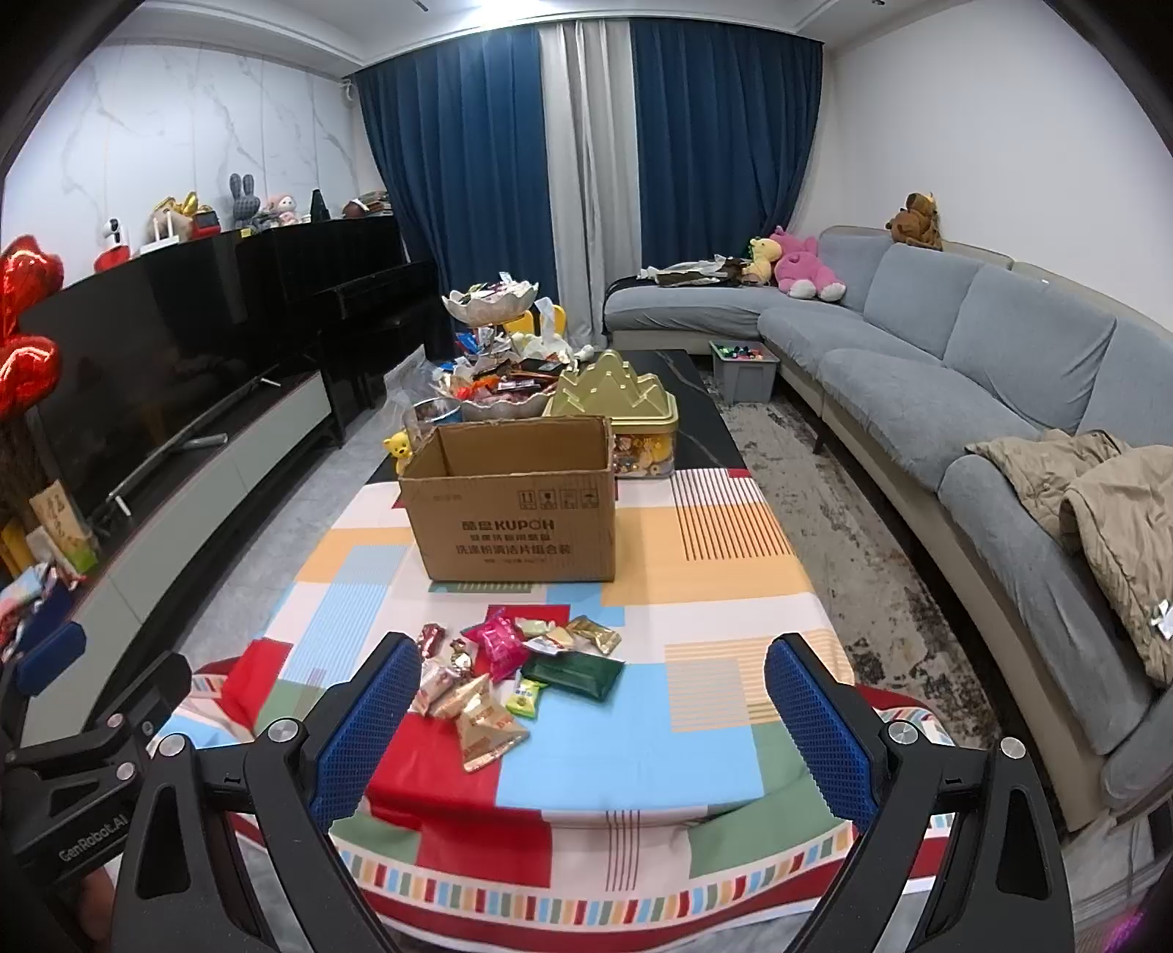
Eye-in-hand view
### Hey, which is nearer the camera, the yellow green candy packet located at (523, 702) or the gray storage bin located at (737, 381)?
the yellow green candy packet

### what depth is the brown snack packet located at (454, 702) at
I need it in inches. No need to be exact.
15 inches

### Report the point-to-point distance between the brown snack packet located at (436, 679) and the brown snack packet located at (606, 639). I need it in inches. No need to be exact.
7 inches

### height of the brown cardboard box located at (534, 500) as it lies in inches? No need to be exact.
6 inches

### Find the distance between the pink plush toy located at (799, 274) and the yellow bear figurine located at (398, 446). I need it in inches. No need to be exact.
91 inches

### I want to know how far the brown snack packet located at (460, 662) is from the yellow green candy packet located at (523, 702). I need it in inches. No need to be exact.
3 inches

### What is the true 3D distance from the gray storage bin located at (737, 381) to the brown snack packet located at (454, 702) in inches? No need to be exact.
71 inches

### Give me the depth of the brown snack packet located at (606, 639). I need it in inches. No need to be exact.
18 inches

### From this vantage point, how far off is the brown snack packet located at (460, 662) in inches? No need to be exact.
17 inches

